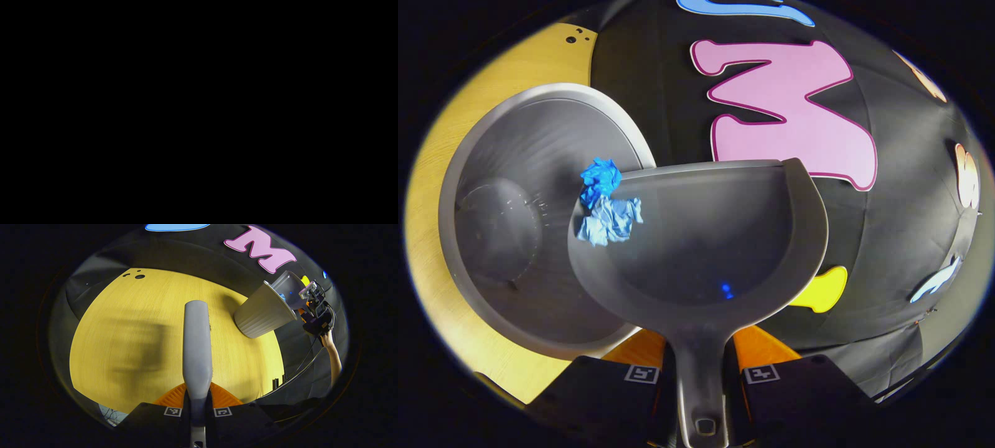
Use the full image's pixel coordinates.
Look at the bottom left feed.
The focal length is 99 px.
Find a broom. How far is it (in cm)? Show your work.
Location: (197, 345)
Edges: (182, 374), (212, 374)
Span in pixels = 212 - 182 = 30 px
Real span ≈ 3.3 cm
Depth = focal length · real span / span in pixels = 99 · 3.3 / 30 = 10.9 cm
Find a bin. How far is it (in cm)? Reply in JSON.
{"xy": [262, 314], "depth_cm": 31.0}
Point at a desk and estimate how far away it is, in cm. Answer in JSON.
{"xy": [130, 326], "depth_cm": 25.8}
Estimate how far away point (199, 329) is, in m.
0.12
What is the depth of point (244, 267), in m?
0.38
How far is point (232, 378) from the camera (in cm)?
31.8
